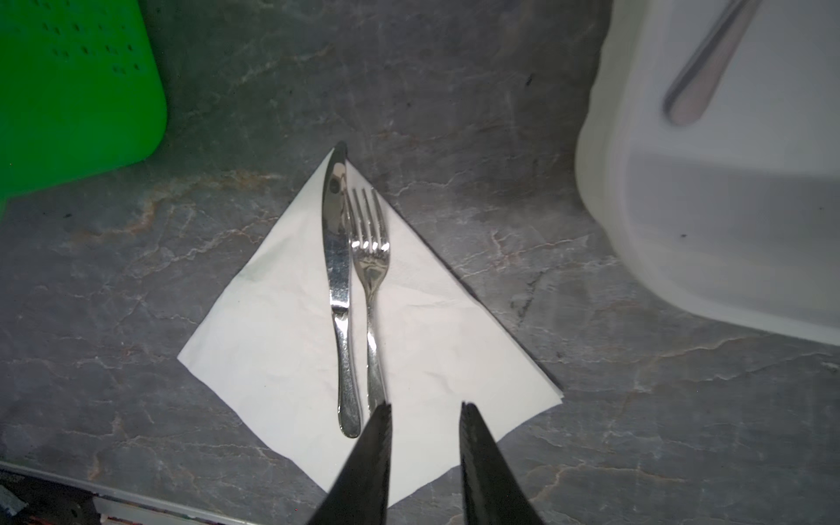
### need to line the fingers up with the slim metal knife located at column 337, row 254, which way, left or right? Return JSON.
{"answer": "left"}

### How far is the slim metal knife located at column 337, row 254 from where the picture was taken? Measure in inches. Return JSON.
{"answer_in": 7.1}

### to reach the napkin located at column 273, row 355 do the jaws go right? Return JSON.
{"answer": false}

